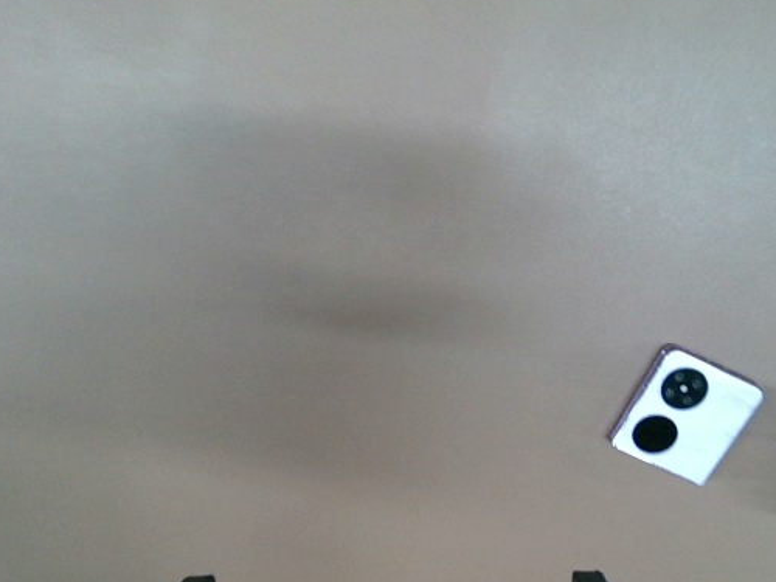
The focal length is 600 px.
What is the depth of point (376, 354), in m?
0.47
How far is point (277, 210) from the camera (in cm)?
44.1
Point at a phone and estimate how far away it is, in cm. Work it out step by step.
Location: (691, 407)
Edges: (657, 466), (717, 365)
Size in the image = sqrt((717 - 657)^2 + (466 - 365)^2) = 117 px
Real size ≈ 8.7 cm
Distance from the camera = focal length * real size / size in the image = 600 * 8.7 / 117 = 44.6 cm
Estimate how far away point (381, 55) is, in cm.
39.6
